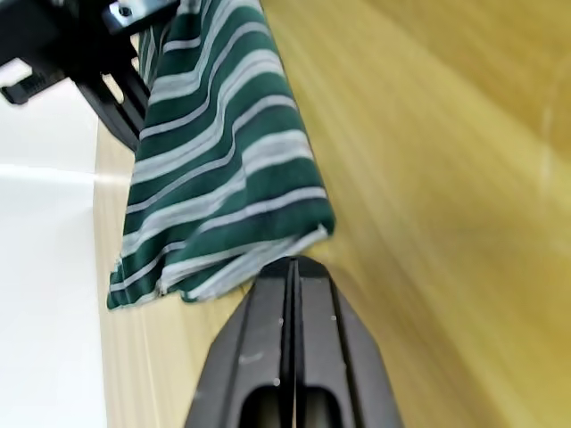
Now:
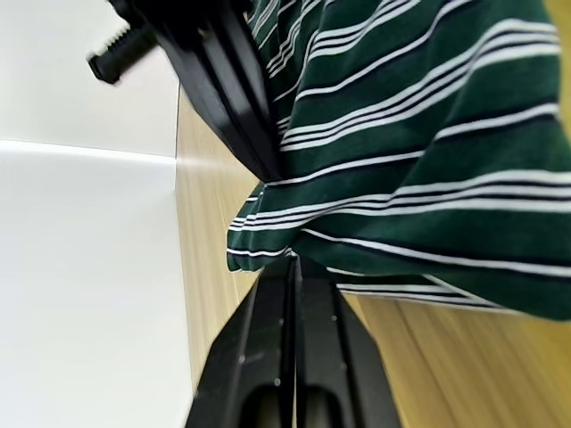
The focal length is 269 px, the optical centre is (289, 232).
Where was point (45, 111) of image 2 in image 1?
out of view
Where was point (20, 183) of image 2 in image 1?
out of view
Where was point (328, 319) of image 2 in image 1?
on the gripper
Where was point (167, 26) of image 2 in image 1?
moved
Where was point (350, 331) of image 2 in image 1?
on the gripper
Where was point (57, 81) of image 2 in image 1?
out of view
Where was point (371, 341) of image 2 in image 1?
on the gripper
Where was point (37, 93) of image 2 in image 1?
out of view
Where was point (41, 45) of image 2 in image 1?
out of view
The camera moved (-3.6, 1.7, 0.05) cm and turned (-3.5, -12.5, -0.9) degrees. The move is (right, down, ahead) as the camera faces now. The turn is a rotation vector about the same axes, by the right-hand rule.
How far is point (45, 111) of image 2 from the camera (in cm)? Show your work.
Match in image 1: out of view, so can't triangulate
Depth by eye ≈ 68.9 cm
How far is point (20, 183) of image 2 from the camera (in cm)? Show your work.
Match in image 1: out of view, so can't triangulate
Depth by eye ≈ 67.8 cm
